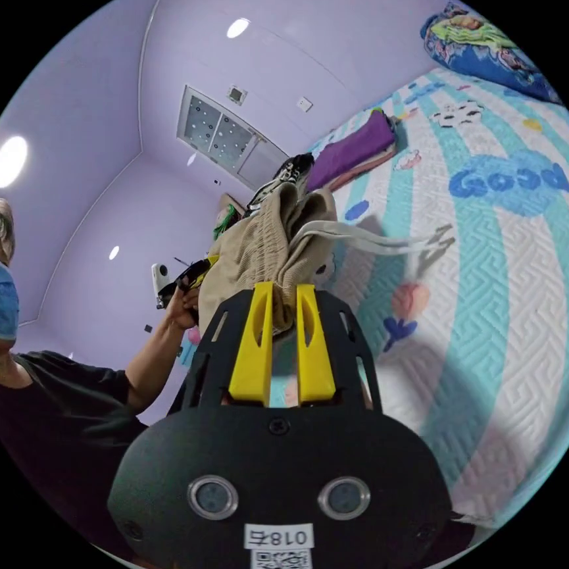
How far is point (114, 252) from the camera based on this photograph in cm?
208.5

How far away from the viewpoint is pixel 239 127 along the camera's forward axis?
4.833ft

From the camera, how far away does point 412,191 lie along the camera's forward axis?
279 millimetres

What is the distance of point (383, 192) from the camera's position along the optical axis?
0.35m

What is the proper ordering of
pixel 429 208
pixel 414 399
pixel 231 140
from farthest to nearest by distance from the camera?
pixel 231 140
pixel 429 208
pixel 414 399

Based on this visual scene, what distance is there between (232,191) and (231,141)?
3.013ft

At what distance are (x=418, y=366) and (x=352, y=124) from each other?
136.7 cm

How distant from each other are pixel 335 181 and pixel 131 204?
3.22m

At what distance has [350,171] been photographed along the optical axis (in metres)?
0.48

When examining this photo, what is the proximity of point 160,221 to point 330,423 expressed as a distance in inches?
129.62

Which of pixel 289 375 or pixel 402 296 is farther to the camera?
pixel 289 375

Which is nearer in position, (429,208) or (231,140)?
(429,208)

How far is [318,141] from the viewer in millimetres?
1330

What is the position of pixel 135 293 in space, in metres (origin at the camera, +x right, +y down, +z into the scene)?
(-2.258, 0.138, 2.290)

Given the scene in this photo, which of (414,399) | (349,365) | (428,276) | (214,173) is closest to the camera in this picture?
(349,365)

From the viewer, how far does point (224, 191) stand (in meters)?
2.60

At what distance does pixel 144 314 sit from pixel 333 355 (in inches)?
125.78

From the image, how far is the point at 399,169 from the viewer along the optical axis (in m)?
0.34

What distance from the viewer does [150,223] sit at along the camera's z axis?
238.0 centimetres

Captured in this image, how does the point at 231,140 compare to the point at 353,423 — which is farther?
the point at 231,140

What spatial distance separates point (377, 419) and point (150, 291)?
3152 millimetres

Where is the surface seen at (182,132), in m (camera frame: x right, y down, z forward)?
(-1.294, -1.948, 1.687)

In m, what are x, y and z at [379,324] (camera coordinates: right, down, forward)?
(0.121, 0.051, 0.216)
